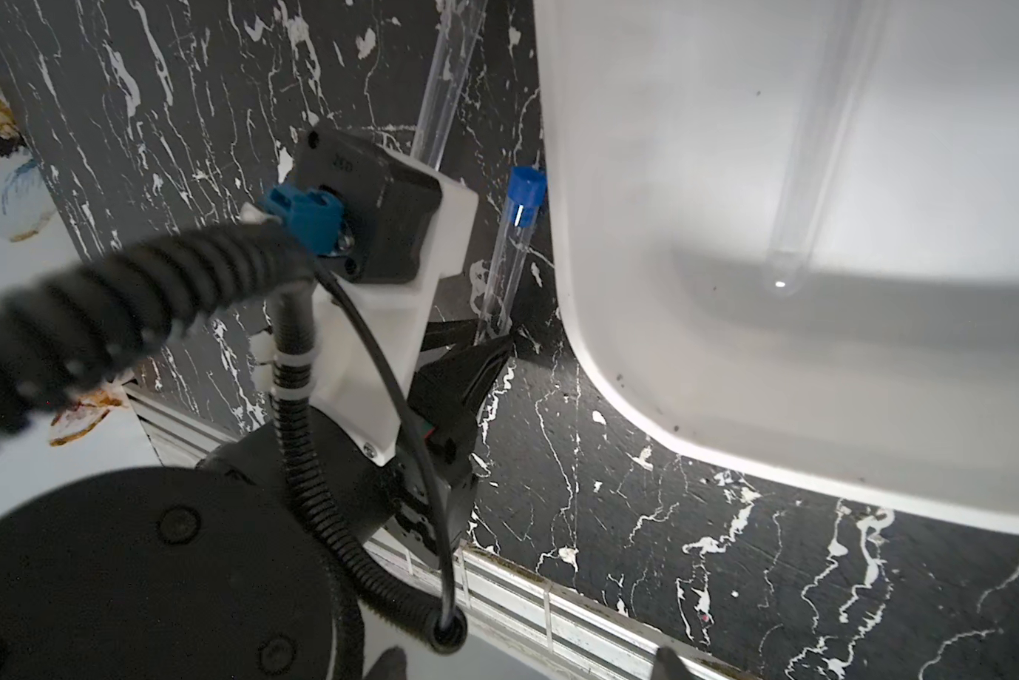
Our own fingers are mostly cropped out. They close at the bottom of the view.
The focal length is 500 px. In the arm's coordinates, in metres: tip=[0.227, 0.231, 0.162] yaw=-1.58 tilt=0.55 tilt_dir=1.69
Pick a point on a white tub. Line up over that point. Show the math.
White tub: pixel (608, 371)
Going straight down, the gripper lands at: (676, 432)
Error right in the image ≈ -0.025 m
Error up in the image ≈ 0.014 m
Image right, in the arm's axes = (cos(yaw), sin(yaw)) = (cos(-1.58), sin(-1.58)) = (-0.009, -1.000)
Image up, in the arm's axes = (-sin(yaw), cos(yaw)) = (1.000, -0.009)
Move = error right × image right + error up × image up = -0.025 × (-0.009, -1.000) + 0.014 × (1.000, -0.009) = (0.014, 0.025) m
Goal = tip + move = (0.227, 0.231) + (0.014, 0.025) = (0.241, 0.256) m
Distance to move = √(0.014² + 0.025²) = 0.029 m
Lined up before moving (within 0.02 m)? 0.029 ≥ 0.02, so no
